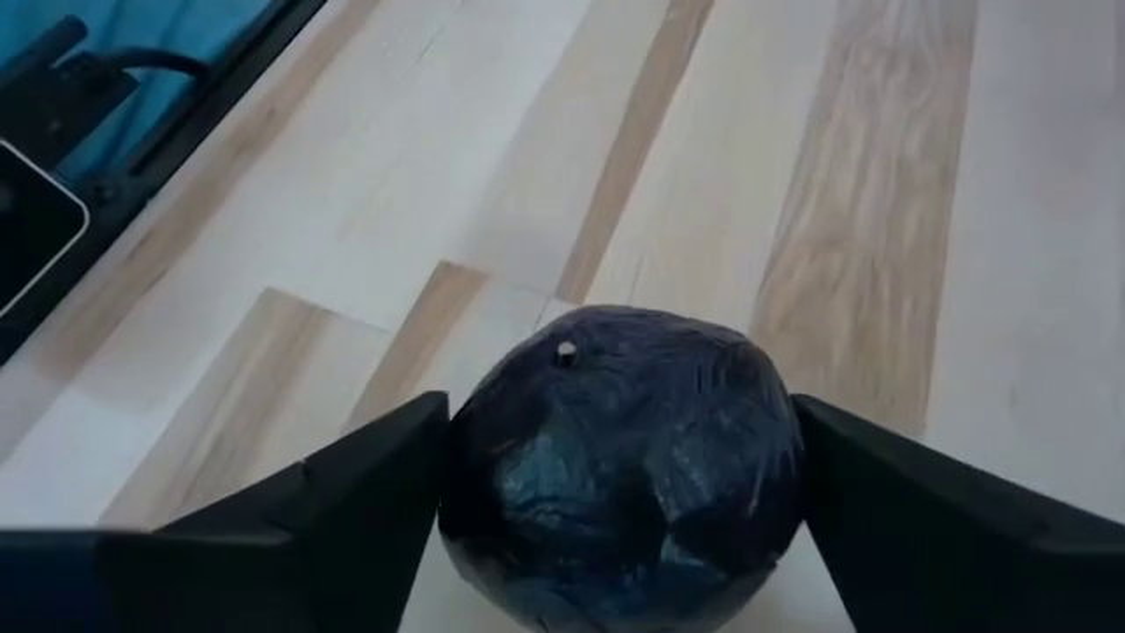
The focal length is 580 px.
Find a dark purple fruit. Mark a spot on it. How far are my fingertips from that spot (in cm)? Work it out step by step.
Where the fingertips would meet: at (621, 419), depth: about 10.9 cm
Dark purple fruit: at (619, 461), depth: about 8.2 cm
Ahead = object depth - fingertip depth = 8.2 - 10.9 = -2.7 cm
Right of the fingertips: about -0.3 cm
Down from the fingertips: about 0.1 cm
Distance = sqrt(ahead^2 + right^2 + down^2) = sqrt((-2.7)^2 + (-0.3)^2 + 0.1^2) = 2.7 cm
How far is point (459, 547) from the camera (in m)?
0.092
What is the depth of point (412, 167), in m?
0.184
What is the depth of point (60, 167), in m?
0.157
